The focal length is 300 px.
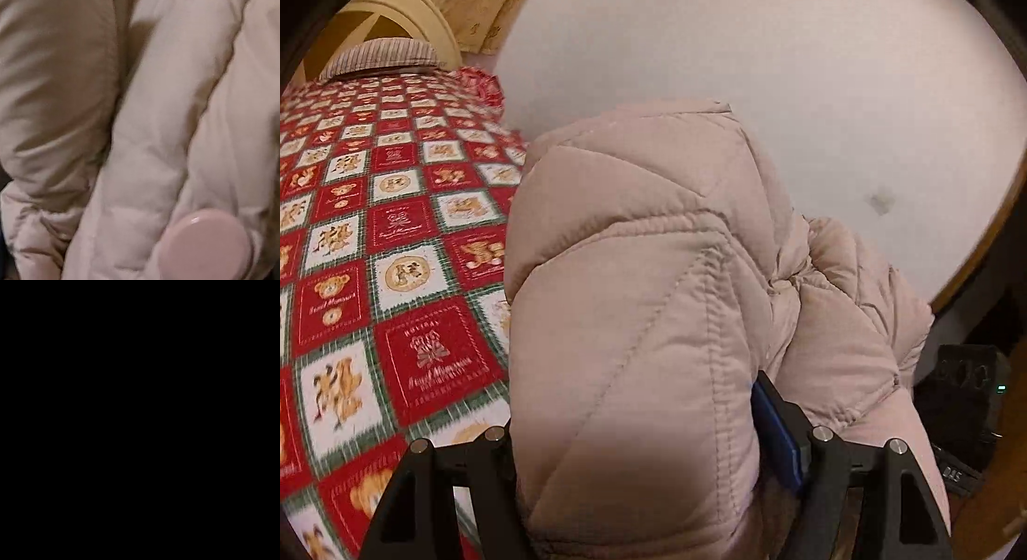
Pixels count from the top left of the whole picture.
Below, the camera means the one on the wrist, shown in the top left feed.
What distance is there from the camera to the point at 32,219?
0.08 m

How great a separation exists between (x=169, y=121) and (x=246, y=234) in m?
0.03

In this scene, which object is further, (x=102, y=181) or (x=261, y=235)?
(x=102, y=181)

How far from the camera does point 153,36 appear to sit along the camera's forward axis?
8.0cm

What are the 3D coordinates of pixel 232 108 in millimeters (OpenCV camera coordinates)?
(20, -6, 60)

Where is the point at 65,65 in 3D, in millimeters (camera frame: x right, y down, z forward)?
(-19, -19, 73)

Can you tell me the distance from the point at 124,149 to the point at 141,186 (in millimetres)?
11

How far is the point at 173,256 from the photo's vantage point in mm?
57

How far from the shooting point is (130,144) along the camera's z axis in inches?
2.84

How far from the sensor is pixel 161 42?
75mm

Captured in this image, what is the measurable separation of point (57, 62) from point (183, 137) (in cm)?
3.7

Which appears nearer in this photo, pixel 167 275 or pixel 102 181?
pixel 167 275

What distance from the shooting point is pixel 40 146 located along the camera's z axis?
77mm

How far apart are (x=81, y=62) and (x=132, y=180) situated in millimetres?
34

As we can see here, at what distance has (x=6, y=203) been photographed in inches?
3.21

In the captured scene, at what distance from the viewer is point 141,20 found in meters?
0.09

